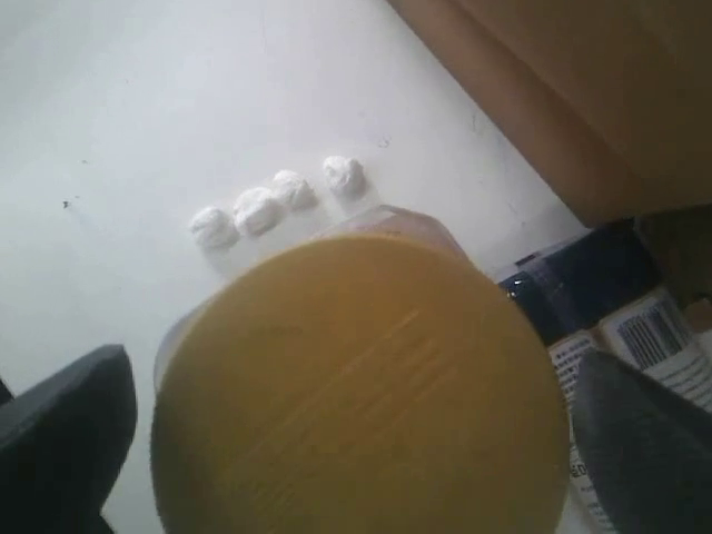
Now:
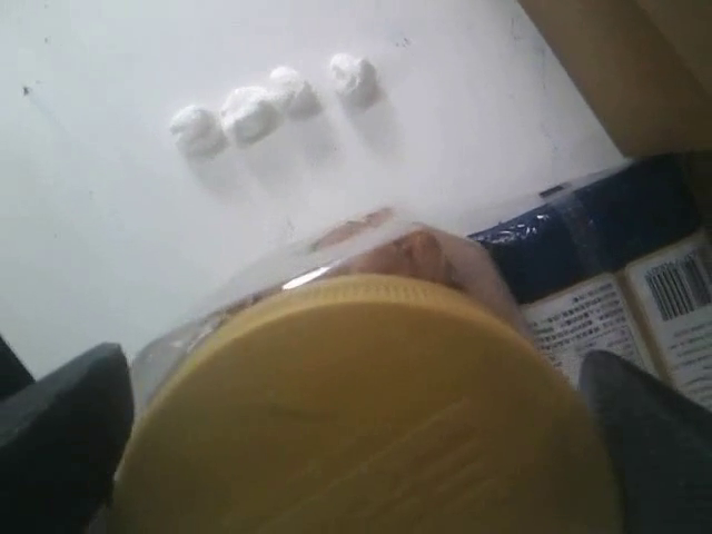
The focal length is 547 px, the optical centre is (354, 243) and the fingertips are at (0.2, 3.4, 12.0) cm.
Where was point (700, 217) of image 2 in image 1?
[660, 274]
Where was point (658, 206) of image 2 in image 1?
[619, 266]
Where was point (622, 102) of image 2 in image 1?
[571, 178]
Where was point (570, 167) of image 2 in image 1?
[538, 238]
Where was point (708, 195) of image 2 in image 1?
[663, 253]
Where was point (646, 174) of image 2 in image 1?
[604, 237]
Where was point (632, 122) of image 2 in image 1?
[582, 193]
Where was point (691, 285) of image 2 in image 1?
[660, 335]
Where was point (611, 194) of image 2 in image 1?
[576, 258]
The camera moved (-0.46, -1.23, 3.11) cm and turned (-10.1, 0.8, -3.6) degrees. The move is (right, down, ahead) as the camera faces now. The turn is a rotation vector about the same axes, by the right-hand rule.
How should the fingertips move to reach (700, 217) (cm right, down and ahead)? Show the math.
In image 1: (660, 274)
Lens distortion: small
With the camera's turn undone = (660, 274) rotated by (10.1, -0.8, 3.6) degrees = (651, 196)
Parallax in x = 651 − 700 = -49 px
Pixels from centre = 651 − 354 = 297 px
Depth = (focal length × move right − pixels from centre × move ahead) ÷ parallax = (547 × (-0.46) − 297 × 3.11) ÷ (-49) = (-251.62 − 923.67) ÷ (-49) = -1175.29 ÷ (-49) = 24.0 cm
Right of the camera ≈ 14.9 cm
Down from the camera ≈ -1.1 cm
From the fingertips = (right, down, depth) − fingertips = (14.9, -1.1, 24.0) − (0.2, 3.4, 12.0) = (14.7, -4.5, 12.0) cm
Would the fingertips close on that exact spot? no
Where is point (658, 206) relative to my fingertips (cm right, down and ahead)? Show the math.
In image 1: (619, 266)
Lens distortion: small
With the camera's turn undone = (619, 266) rotated by (10.1, -0.8, 3.6) degrees = (612, 186)
Parallax in x = 612 − 658 = -46 px
Pixels from centre = 612 − 354 = 258 px
Depth = (focal length × move right − pixels from centre × move ahead) ÷ parallax = (547 × (-0.46) − 258 × 3.11) ÷ (-46) = (-251.62 − 802.38) ÷ (-46) = -1054 ÷ (-46) = 22.9 cm
Right of the camera ≈ 12.6 cm
Down from the camera ≈ -1.5 cm
From the fingertips = (right, down, depth) − fingertips = (12.6, -1.5, 22.9) − (0.2, 3.4, 12.0) = (12.4, -4.9, 10.9) cm
Would the fingertips close on that exact spot? no
